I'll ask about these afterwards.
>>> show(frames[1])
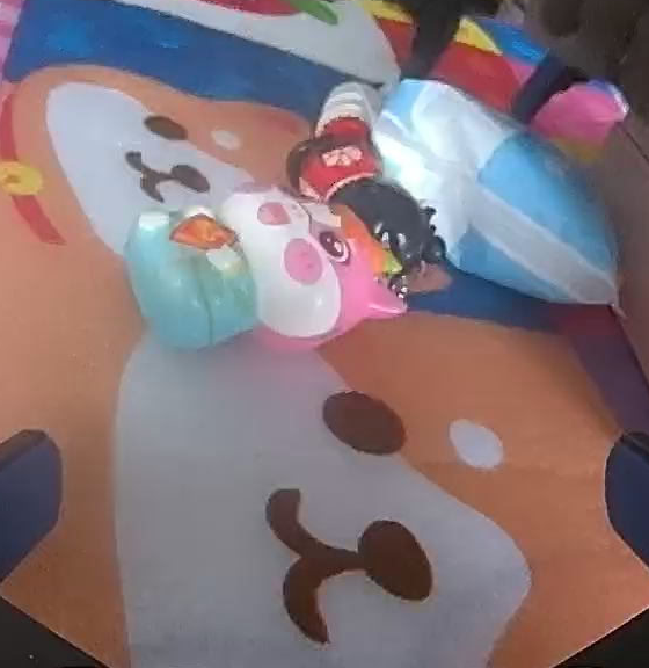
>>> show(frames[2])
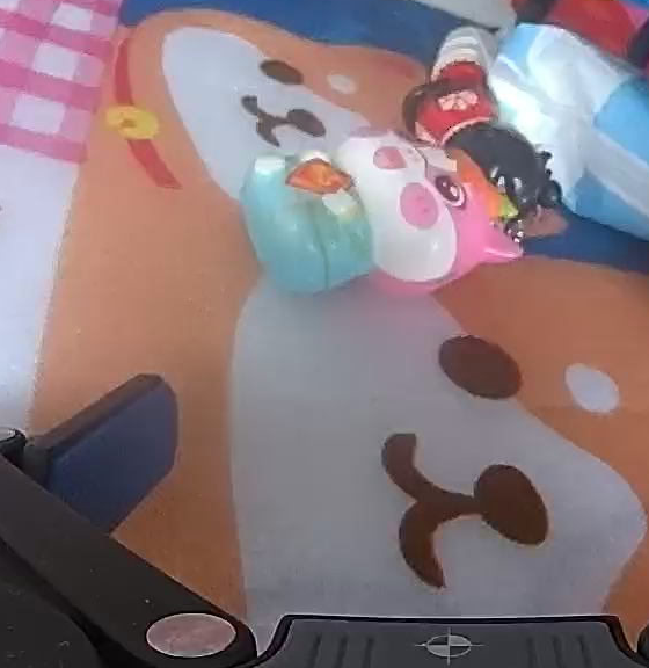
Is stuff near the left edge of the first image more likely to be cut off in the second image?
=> No.
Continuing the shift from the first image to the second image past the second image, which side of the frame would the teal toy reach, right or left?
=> Right.
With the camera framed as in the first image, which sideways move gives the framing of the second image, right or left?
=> Left.
